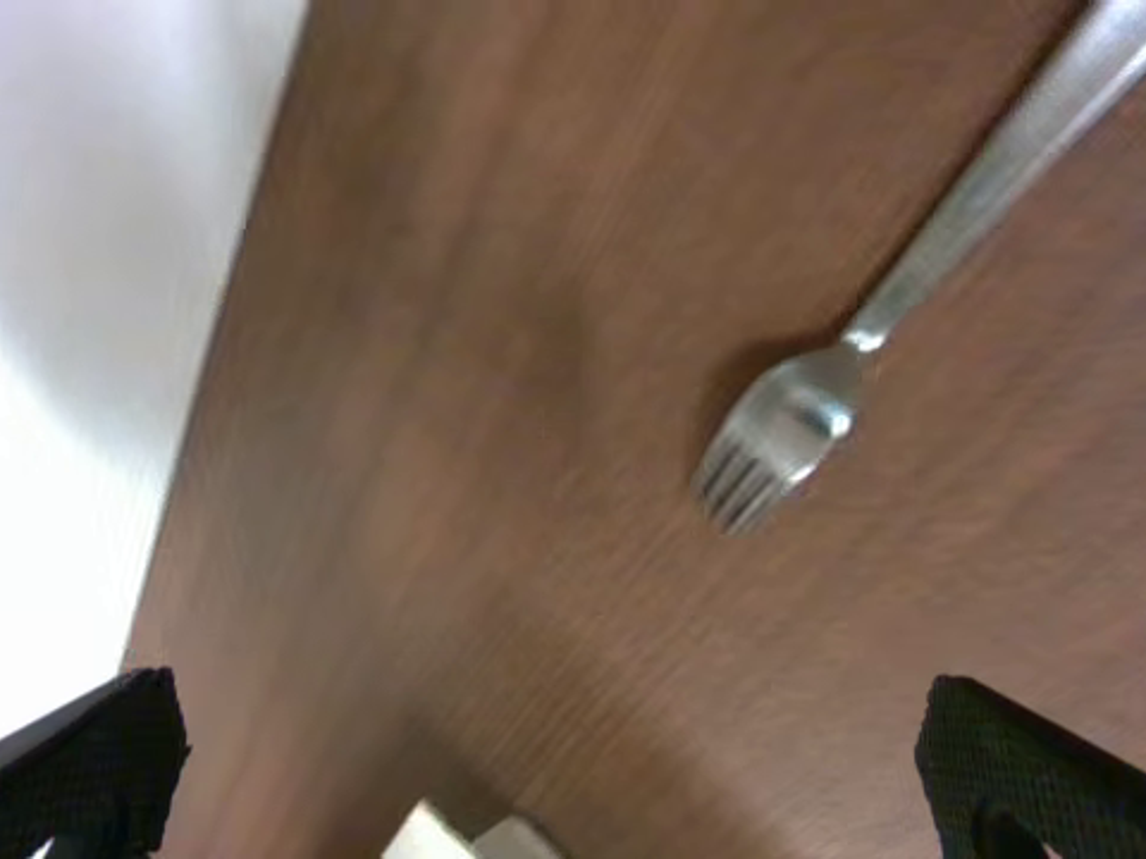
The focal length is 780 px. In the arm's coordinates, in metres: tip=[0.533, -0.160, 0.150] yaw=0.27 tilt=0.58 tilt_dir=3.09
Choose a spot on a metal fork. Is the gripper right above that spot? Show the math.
Metal fork: at (786, 421)
Where the gripper would land: (825, 445)
Offset right in the image ~ -0.011 m
Offset up in the image ~ 0.005 m
Image right, in the arm's axes = (cos(yaw), sin(yaw)) = (cos(0.27), sin(0.27)) = (0.964, 0.267)
Image up, in the arm's axes = (-sin(yaw), cos(yaw)) = (-0.267, 0.964)
Move = offset right * image right + offset up * image up = -0.011 * (0.964, 0.267) + 0.005 * (-0.267, 0.964) = (-0.012, 0.002) m
New position = tip + move = (0.533, -0.160) + (-0.012, 0.002) = (0.521, -0.158) m
Length of the move = sqrt((-0.012)**2 + 0.002**2) = 0.012 m
Lined up (within 0.02 m)? 0.012 < 0.02, so yes
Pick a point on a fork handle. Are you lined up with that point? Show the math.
Fork handle: at (1120, 48)
Where the gripper would land: (825, 445)
Offset right in the image ~ 0.052 m
Offset up in the image ~ 0.095 m
Image right, in the arm's axes = (cos(yaw), sin(yaw)) = (cos(0.27), sin(0.27)) = (0.964, 0.267)
Image up, in the arm's axes = (-sin(yaw), cos(yaw)) = (-0.267, 0.964)
Move = offset right * image right + offset up * image up = 0.052 * (0.964, 0.267) + 0.095 * (-0.267, 0.964) = (0.025, 0.105) m
New position = tip + move = (0.533, -0.160) + (0.025, 0.105) = (0.558, -0.055) m
Length of the move = sqrt(0.025**2 + 0.105**2) = 0.108 m
Lined up (within 0.02 m)? 0.108 >= 0.02, so no
